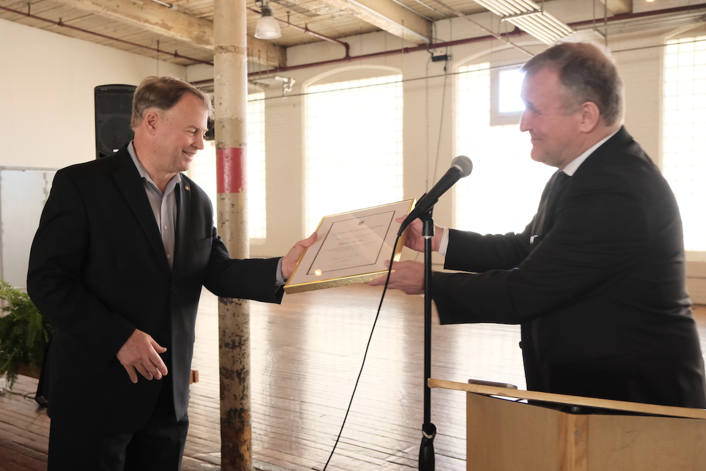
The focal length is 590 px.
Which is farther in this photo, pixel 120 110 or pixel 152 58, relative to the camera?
pixel 152 58

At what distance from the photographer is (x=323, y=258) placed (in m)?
1.97

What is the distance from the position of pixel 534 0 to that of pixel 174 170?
29.6 feet

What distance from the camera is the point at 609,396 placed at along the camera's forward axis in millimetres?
1540

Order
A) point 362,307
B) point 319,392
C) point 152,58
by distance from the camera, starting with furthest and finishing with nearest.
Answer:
1. point 152,58
2. point 362,307
3. point 319,392

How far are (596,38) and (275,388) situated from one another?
6.68 metres

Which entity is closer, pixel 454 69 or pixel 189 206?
pixel 189 206

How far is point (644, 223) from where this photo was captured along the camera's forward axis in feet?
4.95

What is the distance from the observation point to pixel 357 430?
154 inches

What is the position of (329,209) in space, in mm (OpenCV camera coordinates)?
(-496, -543, 12235)

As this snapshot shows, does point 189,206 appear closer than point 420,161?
Yes

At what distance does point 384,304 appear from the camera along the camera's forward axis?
8.78 meters

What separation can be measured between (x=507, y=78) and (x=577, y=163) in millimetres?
8886

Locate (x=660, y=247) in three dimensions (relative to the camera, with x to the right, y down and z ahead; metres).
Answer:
(0.79, 0.03, 1.53)

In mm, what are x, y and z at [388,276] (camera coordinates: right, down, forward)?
(103, 117, 1705)

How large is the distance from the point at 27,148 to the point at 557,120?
11.1 m

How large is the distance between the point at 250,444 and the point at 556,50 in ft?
8.48

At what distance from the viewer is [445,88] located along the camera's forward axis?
34.7 ft

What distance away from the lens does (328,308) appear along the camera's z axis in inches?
341

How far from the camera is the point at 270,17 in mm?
7650

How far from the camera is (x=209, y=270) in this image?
2.25 m

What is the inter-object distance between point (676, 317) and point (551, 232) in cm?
37

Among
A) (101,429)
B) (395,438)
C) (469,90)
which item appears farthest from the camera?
(469,90)
